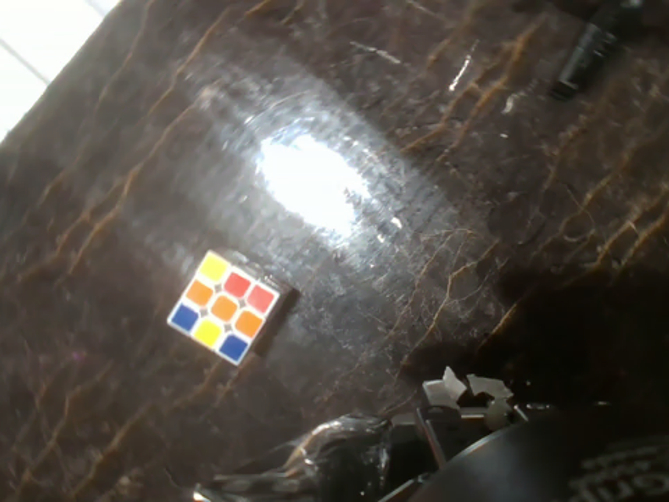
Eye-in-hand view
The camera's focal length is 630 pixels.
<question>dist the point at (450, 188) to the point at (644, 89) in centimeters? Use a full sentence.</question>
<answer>The 3D distance between the point at (450, 188) and the point at (644, 89) comes to 15.0 cm.</answer>
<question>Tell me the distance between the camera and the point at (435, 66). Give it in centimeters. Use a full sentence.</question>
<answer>The distance between the lens and the point at (435, 66) is 44.8 cm.</answer>
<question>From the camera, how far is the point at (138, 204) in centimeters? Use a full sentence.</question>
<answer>Looking through the camera, the point at (138, 204) is about 47.0 cm away.</answer>
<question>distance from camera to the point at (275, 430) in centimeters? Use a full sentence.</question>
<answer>By my estimate, the point at (275, 430) is 46.7 cm from the camera.</answer>
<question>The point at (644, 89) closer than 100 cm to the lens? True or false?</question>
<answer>True</answer>
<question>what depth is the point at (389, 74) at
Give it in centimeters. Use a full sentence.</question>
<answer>Measured from the camera, the point at (389, 74) is 45.1 cm away.</answer>
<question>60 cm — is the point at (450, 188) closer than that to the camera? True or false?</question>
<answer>True</answer>
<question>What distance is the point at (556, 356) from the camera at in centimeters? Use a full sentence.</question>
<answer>Relative to the camera, the point at (556, 356) sits at a depth of 44.8 cm.</answer>
